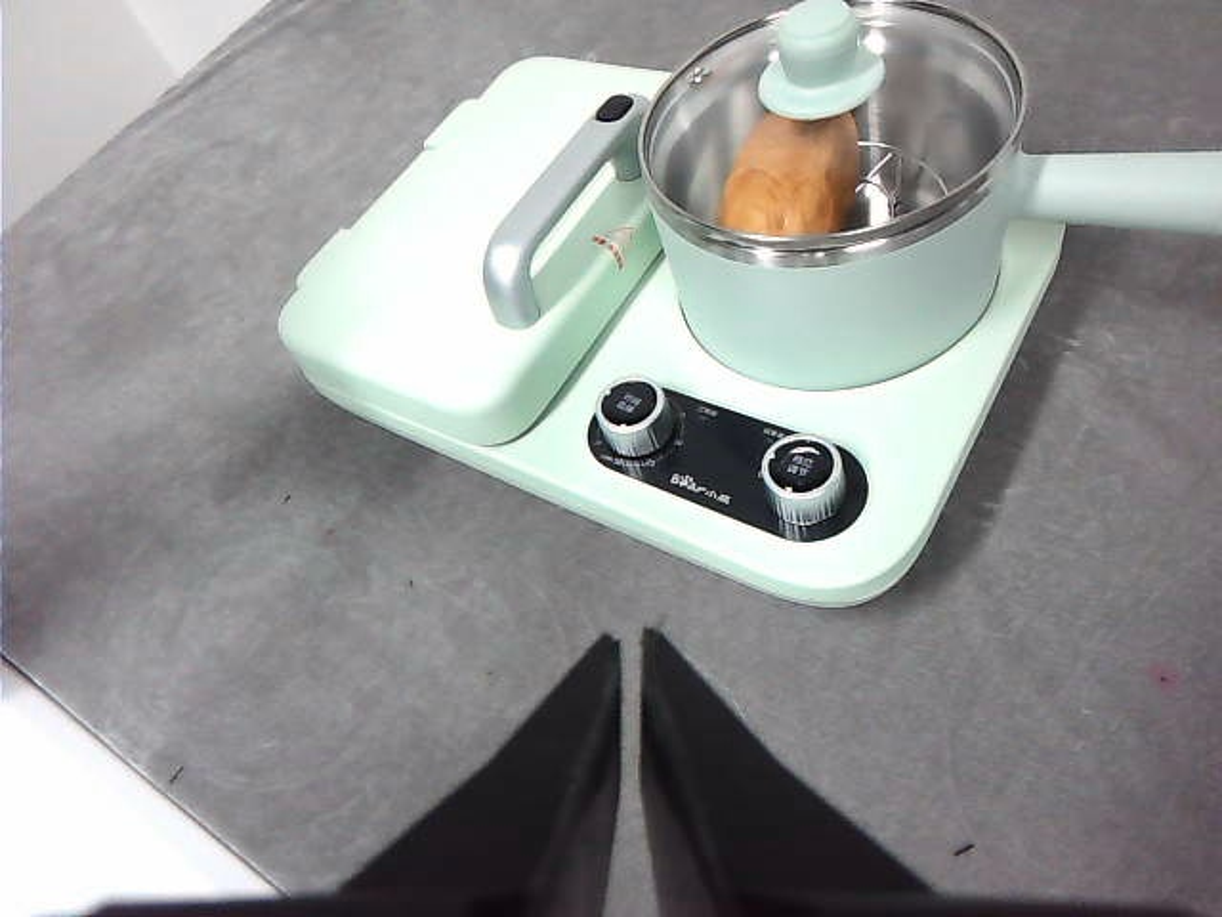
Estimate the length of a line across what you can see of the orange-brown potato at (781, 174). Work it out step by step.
Physical span ≈ 5.8 cm
Opposite edges: (730, 174), (858, 174)
Span in pixels = 858 - 730 = 128 px
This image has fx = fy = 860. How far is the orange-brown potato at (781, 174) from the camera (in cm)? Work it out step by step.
Depth = focal length * physical span / span in pixels = 860 * 5.8 / 128 = 39.0 cm
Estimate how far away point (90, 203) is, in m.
0.76
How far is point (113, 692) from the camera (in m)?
0.47
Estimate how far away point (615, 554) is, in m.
0.44
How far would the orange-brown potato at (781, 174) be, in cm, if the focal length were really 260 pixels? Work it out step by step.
Depth = focal length * physical span / span in pixels = 260 * 5.8 / 128 = 11.8 cm
